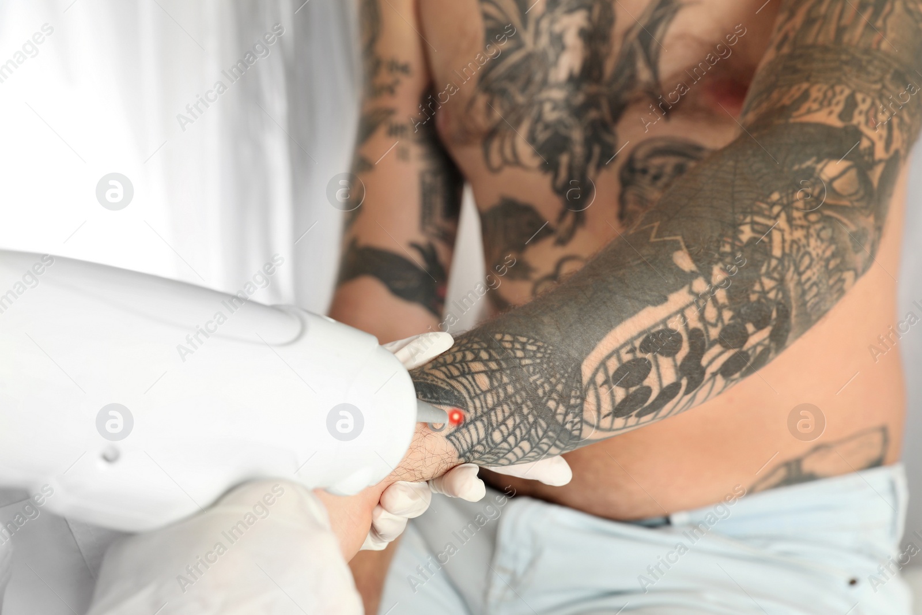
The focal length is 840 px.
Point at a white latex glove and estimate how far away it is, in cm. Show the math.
Position in the image: (454, 478)
Edge pixels: (384, 548), (450, 336)
Apparent span = √((450 − 384)² + (548 − 336)²) = 222 px
Actual span ≈ 14.0 cm
Depth = focal length × actual span / apparent span = 840 × 14.0 / 222 = 53.0 cm
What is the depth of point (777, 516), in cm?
65.6
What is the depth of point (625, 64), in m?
0.756
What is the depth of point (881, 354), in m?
0.702
